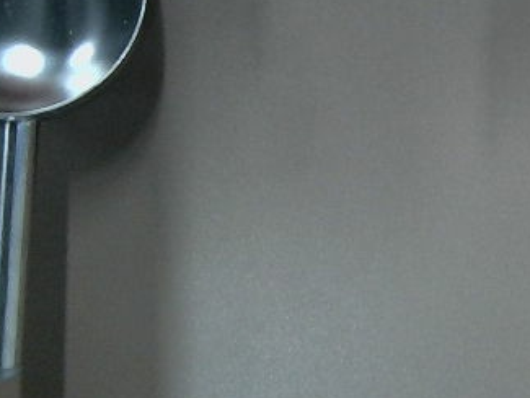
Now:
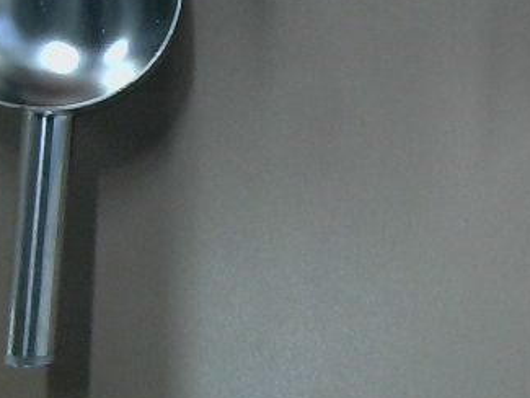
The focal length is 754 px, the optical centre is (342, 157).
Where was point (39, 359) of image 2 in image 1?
[6, 371]
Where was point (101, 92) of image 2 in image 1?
[66, 96]
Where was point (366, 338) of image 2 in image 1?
[346, 341]
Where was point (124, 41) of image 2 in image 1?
[90, 43]
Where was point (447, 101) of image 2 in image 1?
[424, 99]
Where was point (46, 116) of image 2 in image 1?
[9, 122]
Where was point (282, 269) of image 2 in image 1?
[259, 273]
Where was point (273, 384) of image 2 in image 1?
[252, 389]
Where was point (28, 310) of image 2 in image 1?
out of view
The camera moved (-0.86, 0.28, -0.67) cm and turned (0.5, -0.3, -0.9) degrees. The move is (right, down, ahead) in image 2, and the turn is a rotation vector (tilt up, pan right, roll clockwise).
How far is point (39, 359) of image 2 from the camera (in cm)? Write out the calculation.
Same point in image 1: (6, 371)
Lens distortion: small
With the camera's turn undone = (6, 371) rotated by (-0.5, 0.3, 0.9) degrees = (7, 372)
Shift in x = 7 - 39 = -32 px
Pixels from centre = 7 - 342 = -335 px
Depth = (focal length * move right - pixels from centre * move ahead) / shift = (754 * (-0.86) - (-335) * (-0.67)) / (-32) = (-648.44 - 224.45) / (-32) = -872.89 / (-32) = 27.3 cm
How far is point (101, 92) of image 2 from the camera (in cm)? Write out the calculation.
Same point in image 1: (66, 96)
Lens distortion: small
With the camera's turn undone = (66, 96) rotated by (-0.5, 0.3, 0.9) degrees = (72, 98)
Shift in x = 72 - 101 = -29 px
Pixels from centre = 72 - 342 = -270 px
Depth = (focal length * move right - pixels from centre * move ahead) / shift = (754 * (-0.86) - (-270) * (-0.67)) / (-29) = (-648.44 - 180.9) / (-29) = -829.34 / (-29) = 28.6 cm
